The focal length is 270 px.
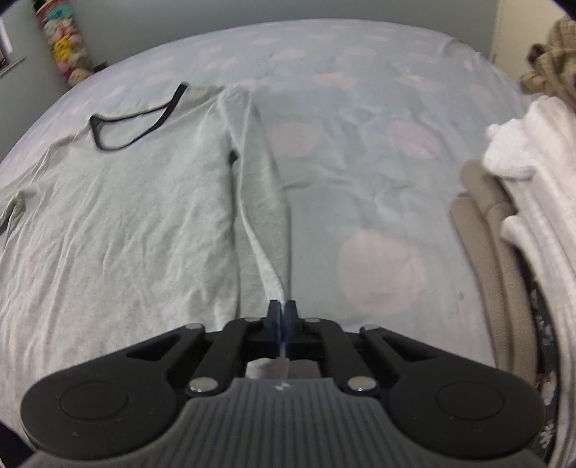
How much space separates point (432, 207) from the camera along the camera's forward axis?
20.8cm

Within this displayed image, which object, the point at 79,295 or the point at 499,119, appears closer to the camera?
the point at 79,295

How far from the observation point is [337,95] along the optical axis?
32.6 cm

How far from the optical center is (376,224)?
8.05 inches

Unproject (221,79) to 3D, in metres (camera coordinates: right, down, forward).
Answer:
(-0.110, -0.288, 0.406)

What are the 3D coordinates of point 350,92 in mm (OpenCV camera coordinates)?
(92, -209, 329)

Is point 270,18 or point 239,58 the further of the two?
point 270,18

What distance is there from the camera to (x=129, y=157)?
0.300 m

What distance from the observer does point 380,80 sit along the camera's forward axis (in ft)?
1.148

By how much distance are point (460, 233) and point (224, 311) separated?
19.2 centimetres

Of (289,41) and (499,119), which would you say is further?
(289,41)

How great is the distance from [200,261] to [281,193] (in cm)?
8.9

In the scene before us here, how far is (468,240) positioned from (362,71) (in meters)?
0.346

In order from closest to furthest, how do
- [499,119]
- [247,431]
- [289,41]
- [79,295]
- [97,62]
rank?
[247,431] → [79,295] → [499,119] → [289,41] → [97,62]

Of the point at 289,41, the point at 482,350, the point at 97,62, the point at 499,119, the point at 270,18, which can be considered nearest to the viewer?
the point at 482,350

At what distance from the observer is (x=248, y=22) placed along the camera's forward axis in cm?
119.0

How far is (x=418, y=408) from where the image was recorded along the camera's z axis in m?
0.045

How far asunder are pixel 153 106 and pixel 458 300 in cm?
48.5

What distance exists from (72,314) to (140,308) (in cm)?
7.5

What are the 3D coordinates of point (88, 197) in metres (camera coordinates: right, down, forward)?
(-0.241, -0.056, 0.267)

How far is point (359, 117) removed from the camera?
290 millimetres

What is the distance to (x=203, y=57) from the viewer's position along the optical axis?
20.54 inches

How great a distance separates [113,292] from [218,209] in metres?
0.116
